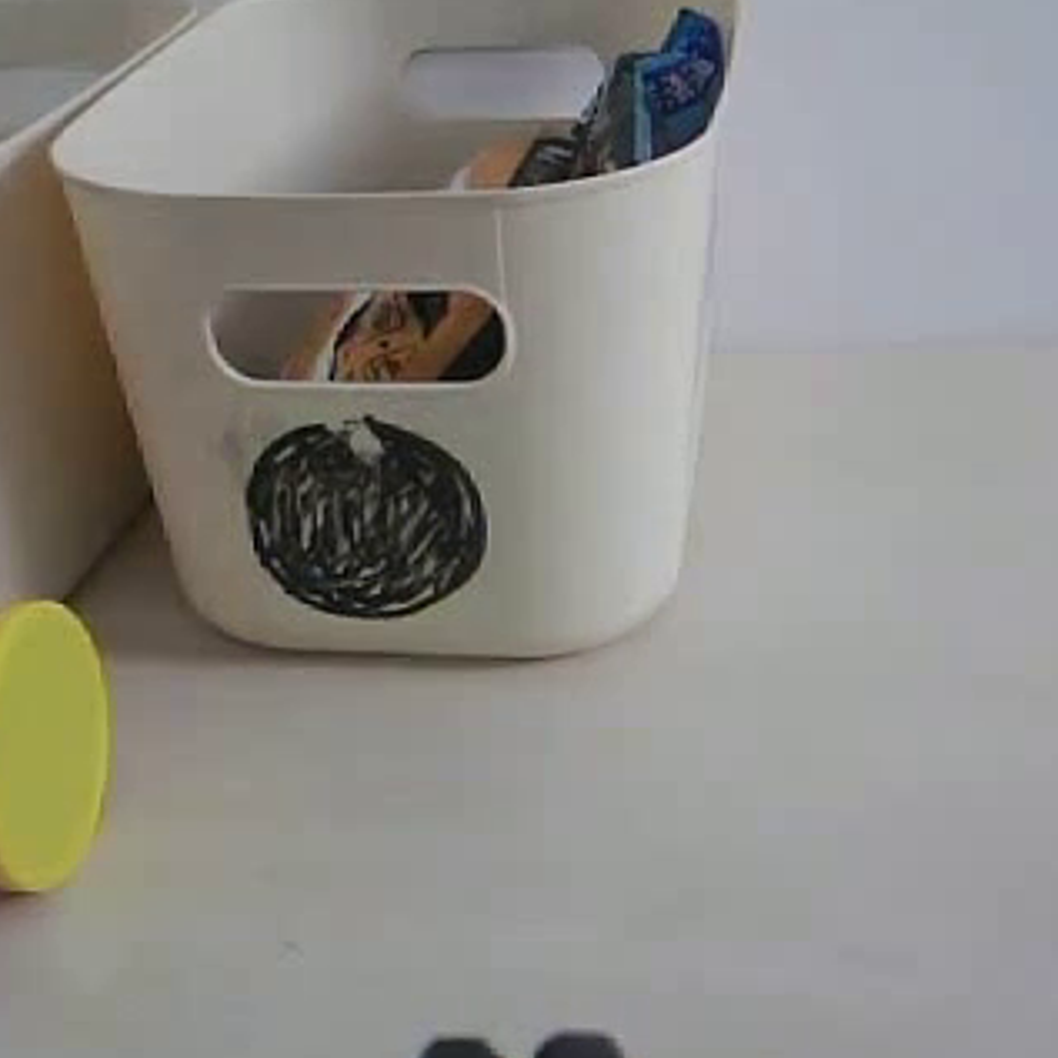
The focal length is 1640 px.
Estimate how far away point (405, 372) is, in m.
0.45
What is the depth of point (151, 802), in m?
0.44
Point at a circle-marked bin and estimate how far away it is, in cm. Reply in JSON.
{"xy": [265, 161], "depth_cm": 59.4}
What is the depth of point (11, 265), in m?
0.46
